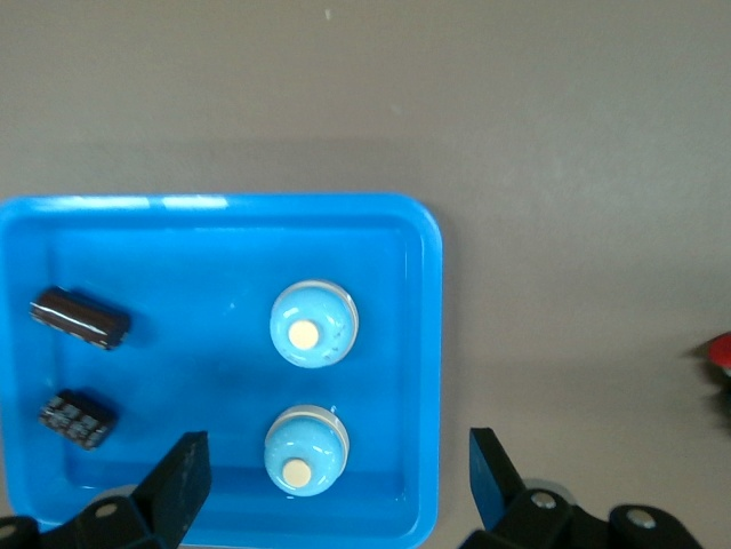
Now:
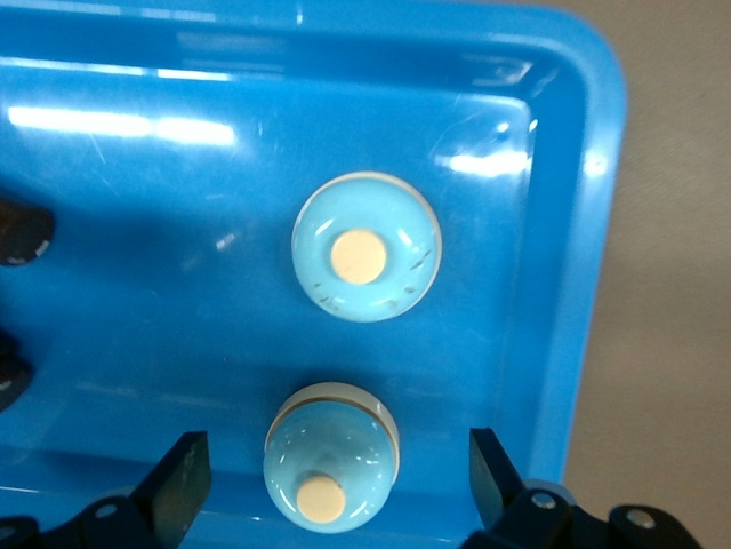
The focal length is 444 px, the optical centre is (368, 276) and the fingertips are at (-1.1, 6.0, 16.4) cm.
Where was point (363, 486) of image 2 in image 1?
[323, 465]
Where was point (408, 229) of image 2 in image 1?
[332, 315]
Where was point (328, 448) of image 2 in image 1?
[300, 444]
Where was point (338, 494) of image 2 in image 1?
[306, 469]
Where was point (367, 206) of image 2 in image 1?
[307, 305]
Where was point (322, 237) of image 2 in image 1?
[284, 324]
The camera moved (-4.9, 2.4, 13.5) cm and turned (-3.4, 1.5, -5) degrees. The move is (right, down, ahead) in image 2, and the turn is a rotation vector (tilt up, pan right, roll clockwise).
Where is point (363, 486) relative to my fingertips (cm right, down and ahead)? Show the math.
Same point in image 1: (323, 465)
Lens distortion: small
Corrected for the turn = (323, 465) rotated by (3.4, -1.5, 5) degrees = (298, 430)
Parallax in x = 298 - 363 = -65 px
Pixels from centre = 298 - 368 = -70 px
Depth = (focal length * move right - pixels from centre * move ahead) / parallax = (444 * (-4.9) - (-70) * 13.5) / (-65) = (-2175.6 - (-945)) / (-65) = -1230.6 / (-65) = 18.9 cm
Right of the camera = (x - centre x) * depth / focal length = (363 - 368) * 18.9 / 444 = -0.2 cm
Down from the camera = (y - centre y) * depth / focal length = (486 - 276) * 18.9 / 444 = 8.9 cm
Offset = (right, down, depth) - fingertips = (-0.2, 8.9, 18.9) - (-1.1, 6.0, 16.4) = (0.9, 2.9, 2.5) cm
Between the fingers? no
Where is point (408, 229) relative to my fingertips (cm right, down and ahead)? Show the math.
Same point in image 1: (332, 315)
Lens distortion: small
Corrected for the turn = (332, 315) rotated by (3.4, -1.5, 5) degrees = (318, 285)
Parallax in x = 318 - 408 = -90 px
Pixels from centre = 318 - 368 = -50 px
Depth = (focal length * move right - pixels from centre * move ahead) / parallax = (444 * (-4.9) - (-50) * 13.5) / (-90) = (-2175.6 - (-675)) / (-90) = -1500.6 / (-90) = 16.7 cm
Right of the camera = (x - centre x) * depth / focal length = (408 - 368) * 16.7 / 444 = 1.5 cm
Down from the camera = (y - centre y) * depth / focal length = (229 - 276) * 16.7 / 444 = -1.8 cm
Offset = (right, down, depth) - fingertips = (1.5, -1.8, 16.7) - (-1.1, 6.0, 16.4) = (2.6, -7.8, 0.3) cm
Between the fingers? no
